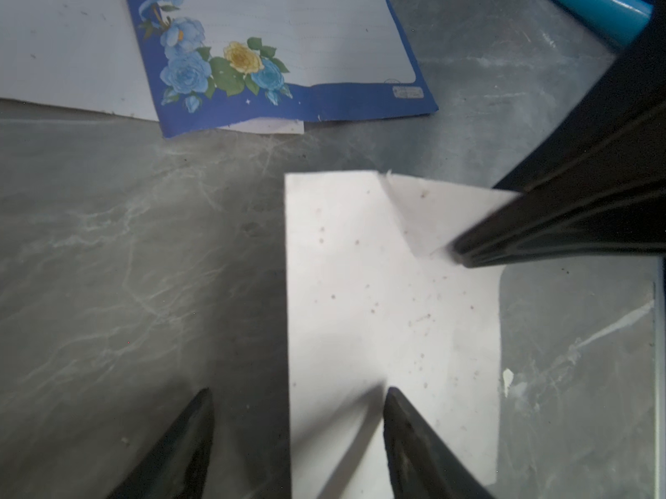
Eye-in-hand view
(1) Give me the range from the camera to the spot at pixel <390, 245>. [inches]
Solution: That's 4 in.
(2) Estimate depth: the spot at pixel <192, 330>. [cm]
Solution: It's roughly 10 cm from the lens.
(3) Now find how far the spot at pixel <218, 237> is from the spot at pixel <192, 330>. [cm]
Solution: About 4 cm.
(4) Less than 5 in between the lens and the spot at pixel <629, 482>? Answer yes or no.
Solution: No.
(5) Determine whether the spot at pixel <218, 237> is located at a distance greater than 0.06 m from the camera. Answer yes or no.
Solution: Yes.
